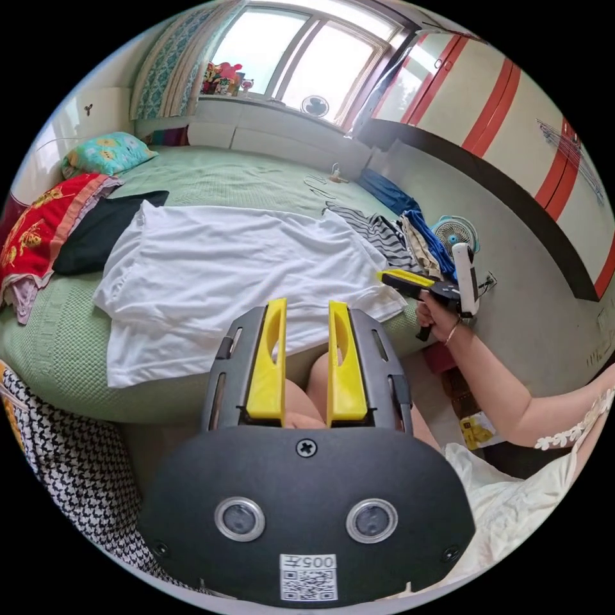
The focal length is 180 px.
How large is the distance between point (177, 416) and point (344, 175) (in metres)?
2.128

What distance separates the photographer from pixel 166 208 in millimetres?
318

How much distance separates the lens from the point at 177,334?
0.716 feet

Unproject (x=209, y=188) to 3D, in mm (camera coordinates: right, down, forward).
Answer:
(-337, -416, 465)

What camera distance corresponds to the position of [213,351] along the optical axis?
0.765 ft

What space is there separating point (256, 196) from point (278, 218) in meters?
0.148

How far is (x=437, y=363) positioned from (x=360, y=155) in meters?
2.038

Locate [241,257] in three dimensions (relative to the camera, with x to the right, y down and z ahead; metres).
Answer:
(-0.138, -0.110, 0.340)

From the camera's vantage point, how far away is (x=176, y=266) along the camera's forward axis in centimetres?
26.7

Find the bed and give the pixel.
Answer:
(57,346)

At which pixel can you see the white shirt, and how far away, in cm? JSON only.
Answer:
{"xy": [236, 270], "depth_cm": 32.0}

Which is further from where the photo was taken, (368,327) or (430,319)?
(430,319)

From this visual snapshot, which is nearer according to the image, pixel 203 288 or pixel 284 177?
pixel 203 288

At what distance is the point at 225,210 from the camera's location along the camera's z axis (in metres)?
0.402

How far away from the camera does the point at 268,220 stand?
449mm

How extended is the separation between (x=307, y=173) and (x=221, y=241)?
1100mm

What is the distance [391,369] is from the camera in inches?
3.02

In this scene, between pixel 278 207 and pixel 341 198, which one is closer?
pixel 278 207

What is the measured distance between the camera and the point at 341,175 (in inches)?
59.76
